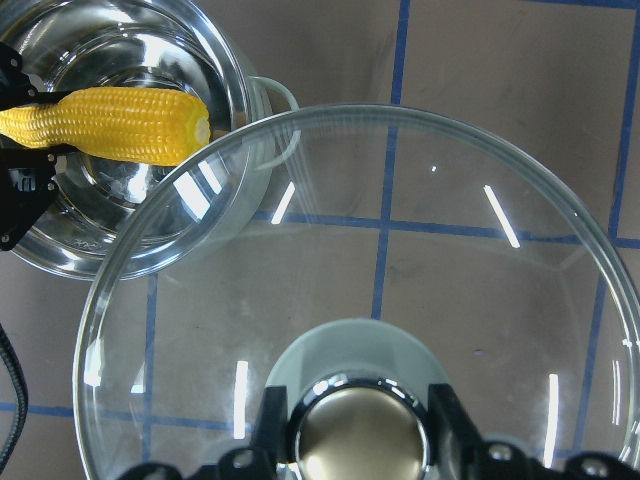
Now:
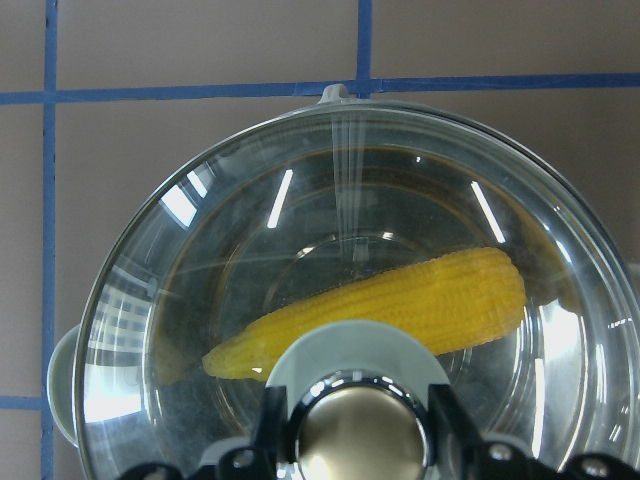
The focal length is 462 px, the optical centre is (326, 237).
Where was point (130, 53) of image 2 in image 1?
out of view
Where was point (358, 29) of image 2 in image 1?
out of view
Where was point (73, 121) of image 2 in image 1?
out of view
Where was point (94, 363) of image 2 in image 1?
out of view
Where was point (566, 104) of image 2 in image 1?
out of view
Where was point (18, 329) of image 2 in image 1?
out of view
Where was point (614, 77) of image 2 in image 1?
out of view
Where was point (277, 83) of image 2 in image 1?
out of view
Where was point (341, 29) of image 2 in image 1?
out of view
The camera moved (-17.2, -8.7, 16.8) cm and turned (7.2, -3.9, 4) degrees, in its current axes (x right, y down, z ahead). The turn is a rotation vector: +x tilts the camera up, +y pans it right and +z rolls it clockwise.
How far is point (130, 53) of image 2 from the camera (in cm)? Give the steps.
Same point in image 1: out of view, so can't triangulate
Depth by eye ≈ 35.3 cm
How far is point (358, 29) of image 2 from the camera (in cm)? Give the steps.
Same point in image 1: out of view, so can't triangulate
Depth by eye ≈ 33.7 cm
